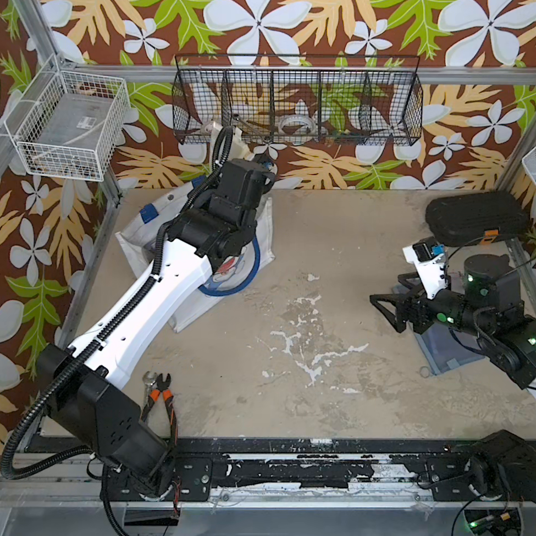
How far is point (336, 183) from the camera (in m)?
1.250
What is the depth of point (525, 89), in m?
1.010
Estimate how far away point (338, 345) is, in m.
0.931
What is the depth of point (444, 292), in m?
0.642
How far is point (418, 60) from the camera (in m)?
0.912
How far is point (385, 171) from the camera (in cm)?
122.6
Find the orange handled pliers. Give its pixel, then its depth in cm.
(162, 382), 87.2 cm
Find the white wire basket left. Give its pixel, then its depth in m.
(72, 120), 0.881 m
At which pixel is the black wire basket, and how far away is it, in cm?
(227, 98), 98.6 cm
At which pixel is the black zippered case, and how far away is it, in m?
(481, 226), 1.076 m
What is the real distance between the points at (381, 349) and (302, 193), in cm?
53.1
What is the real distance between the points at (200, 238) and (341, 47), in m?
0.629
